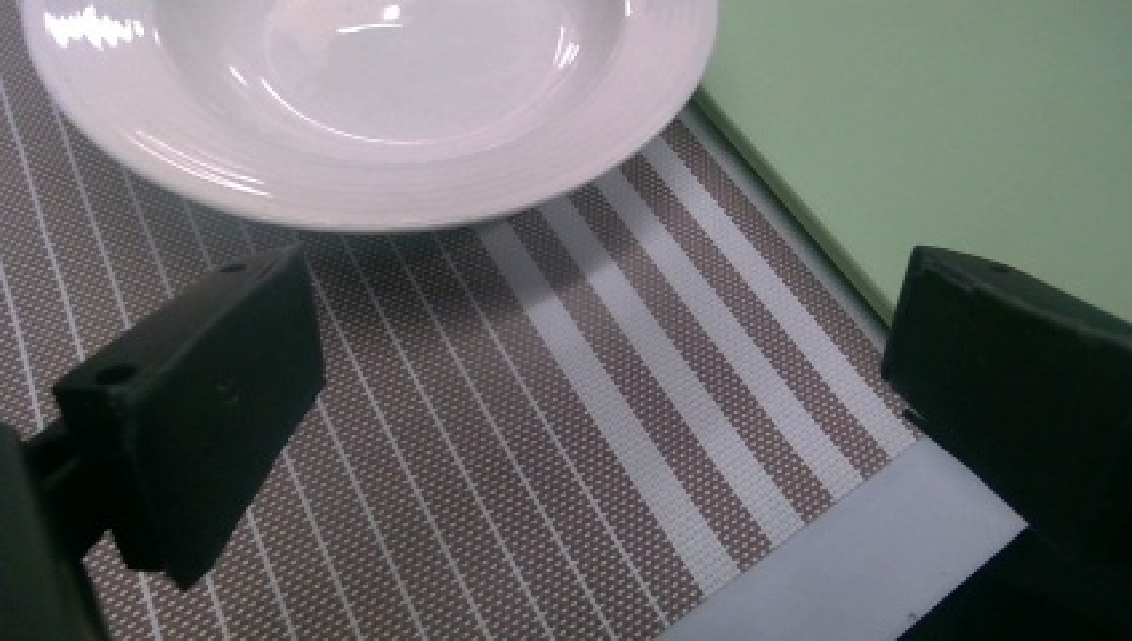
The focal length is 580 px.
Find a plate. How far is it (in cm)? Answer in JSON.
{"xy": [375, 92], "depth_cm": 19.9}
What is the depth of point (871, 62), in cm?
23.7
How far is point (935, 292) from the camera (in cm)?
7.7
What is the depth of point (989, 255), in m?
0.20
